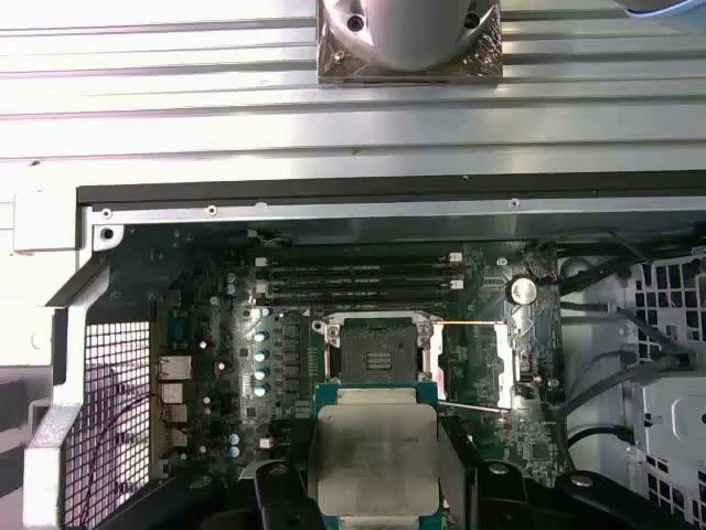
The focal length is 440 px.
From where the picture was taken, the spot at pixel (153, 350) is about 31.3 centimeters away.
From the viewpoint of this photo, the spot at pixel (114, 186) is 20.3 centimeters away.
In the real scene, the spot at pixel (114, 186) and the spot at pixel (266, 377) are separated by 18.8 centimeters, point to point.
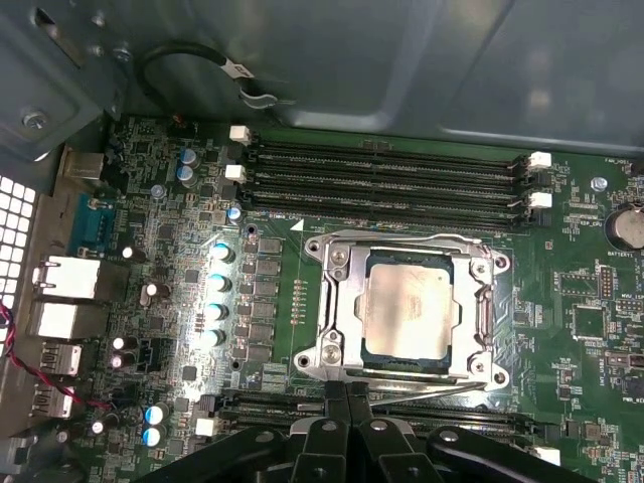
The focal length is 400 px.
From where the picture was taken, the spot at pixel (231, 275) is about 19.6 centimeters away.
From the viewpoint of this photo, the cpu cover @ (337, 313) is 18.9 centimeters away.
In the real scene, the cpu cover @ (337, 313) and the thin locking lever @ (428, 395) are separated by 5.7 centimeters, point to point.
